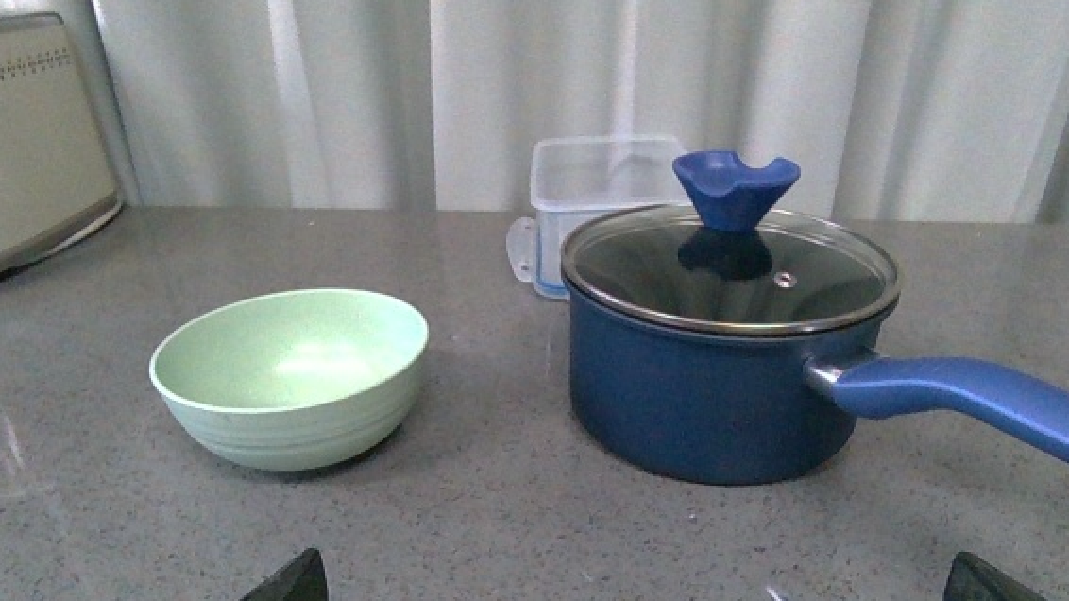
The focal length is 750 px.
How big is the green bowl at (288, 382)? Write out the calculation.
Physical span ≈ 12.4 cm
Edges: (152, 379), (420, 379)
Span in the image = 420 - 152 = 268 px
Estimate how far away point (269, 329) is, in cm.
42.6
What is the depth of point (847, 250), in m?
0.389
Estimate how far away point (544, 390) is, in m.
0.449
